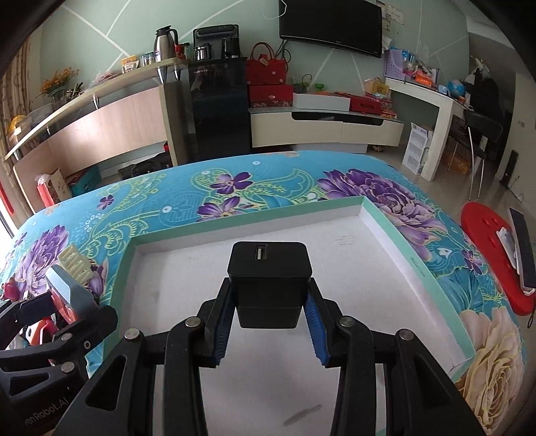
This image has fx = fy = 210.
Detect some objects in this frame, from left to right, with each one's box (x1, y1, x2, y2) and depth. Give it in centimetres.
1. white shallow box: [112, 197, 475, 436]; 12.3 cm
2. red handbag: [246, 42, 287, 85]; 107.8 cm
3. red box: [249, 85, 293, 108]; 119.4 cm
4. white TV cabinet: [250, 107, 404, 153]; 130.5 cm
5. white shallow box: [292, 93, 350, 111]; 117.1 cm
6. red box: [334, 92, 382, 115]; 125.1 cm
7. red box: [365, 93, 392, 110]; 133.3 cm

